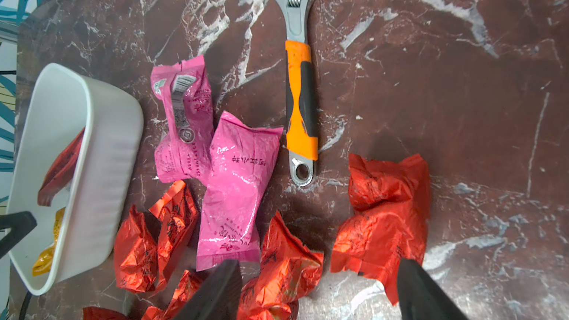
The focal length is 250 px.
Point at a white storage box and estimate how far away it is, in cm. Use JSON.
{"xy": [75, 102], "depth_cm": 36.5}
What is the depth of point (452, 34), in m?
0.178
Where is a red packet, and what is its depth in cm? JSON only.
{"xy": [383, 235], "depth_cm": 15.7}
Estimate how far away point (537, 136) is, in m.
0.152
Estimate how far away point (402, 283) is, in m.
0.091
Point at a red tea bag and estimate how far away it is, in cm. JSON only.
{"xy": [135, 244], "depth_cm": 27.4}
